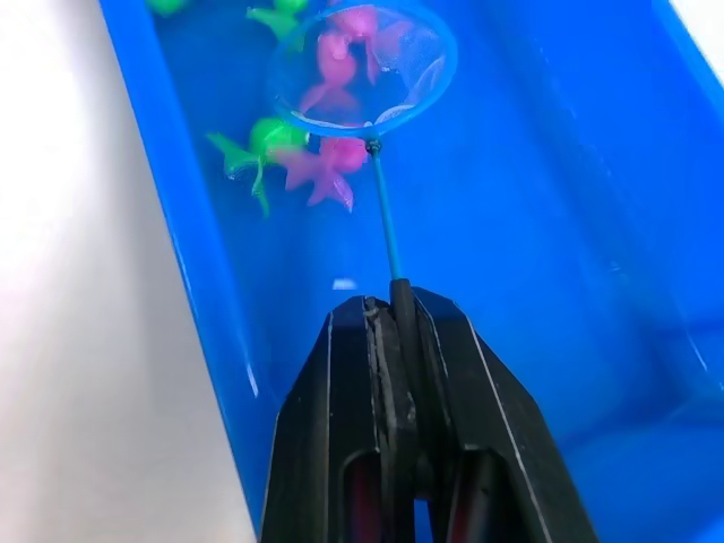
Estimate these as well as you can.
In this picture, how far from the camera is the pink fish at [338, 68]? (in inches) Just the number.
7
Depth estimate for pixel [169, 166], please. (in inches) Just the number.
4
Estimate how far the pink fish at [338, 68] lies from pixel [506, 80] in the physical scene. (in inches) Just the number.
3
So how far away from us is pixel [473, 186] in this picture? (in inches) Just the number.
7
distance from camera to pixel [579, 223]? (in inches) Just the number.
8
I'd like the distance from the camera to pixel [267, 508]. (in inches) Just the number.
2
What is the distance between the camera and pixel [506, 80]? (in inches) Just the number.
8
